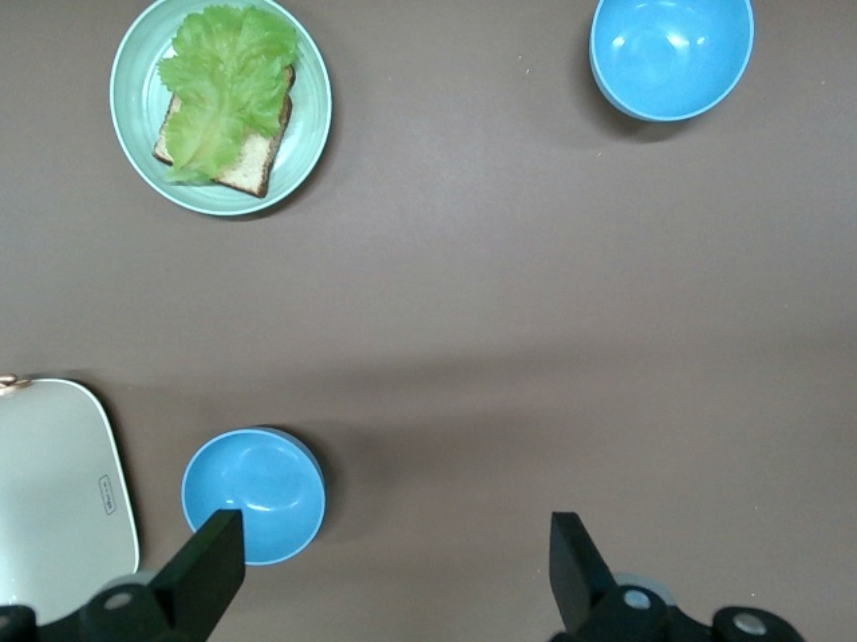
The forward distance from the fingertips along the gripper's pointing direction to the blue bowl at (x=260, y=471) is 0.354 metres.
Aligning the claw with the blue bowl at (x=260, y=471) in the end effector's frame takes 0.166 metres to the left and 0.117 metres down.
